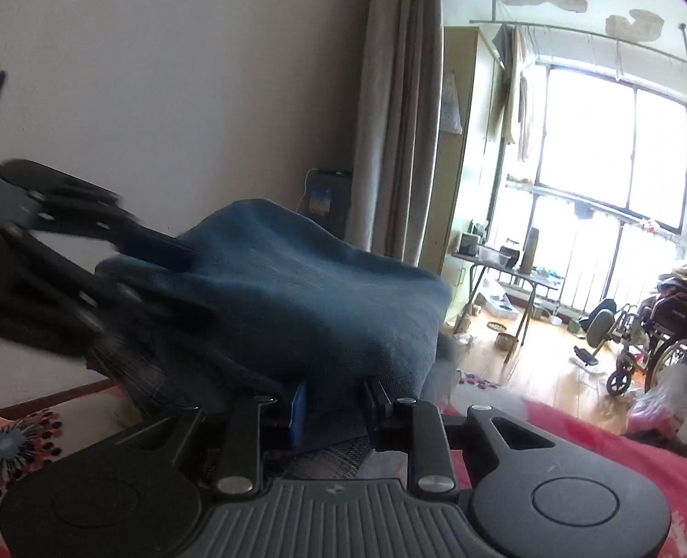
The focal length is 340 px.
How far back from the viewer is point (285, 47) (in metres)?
1.046

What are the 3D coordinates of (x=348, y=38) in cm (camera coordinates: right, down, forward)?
(2.7, -106.1, 124.4)

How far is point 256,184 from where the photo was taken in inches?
45.60

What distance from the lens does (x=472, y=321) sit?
210.7cm

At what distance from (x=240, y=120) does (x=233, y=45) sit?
271 millimetres

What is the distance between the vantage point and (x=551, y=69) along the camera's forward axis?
214.3 centimetres

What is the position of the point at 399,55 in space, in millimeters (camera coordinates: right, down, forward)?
(224, -891, 1145)

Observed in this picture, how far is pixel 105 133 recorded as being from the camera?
2.281 feet

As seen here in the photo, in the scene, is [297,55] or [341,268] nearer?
[341,268]

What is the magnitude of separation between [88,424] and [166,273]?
0.552 ft

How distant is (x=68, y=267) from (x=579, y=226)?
2.965 metres

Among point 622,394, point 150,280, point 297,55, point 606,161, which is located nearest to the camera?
point 150,280

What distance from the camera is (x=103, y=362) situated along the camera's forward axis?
0.688 feet

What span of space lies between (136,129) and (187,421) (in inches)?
38.72

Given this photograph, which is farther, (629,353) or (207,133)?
(629,353)

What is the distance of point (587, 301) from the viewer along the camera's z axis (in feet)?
7.450

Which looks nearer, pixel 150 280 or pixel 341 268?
pixel 150 280

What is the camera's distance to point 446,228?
1.583 meters

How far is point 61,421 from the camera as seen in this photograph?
0.206 meters

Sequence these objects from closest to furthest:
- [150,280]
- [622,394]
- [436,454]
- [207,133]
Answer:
[436,454] < [150,280] < [207,133] < [622,394]

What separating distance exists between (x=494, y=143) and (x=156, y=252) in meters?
2.152

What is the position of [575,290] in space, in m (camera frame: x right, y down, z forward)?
(1.870, 0.060, 2.331)

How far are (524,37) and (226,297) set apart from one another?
2.590m
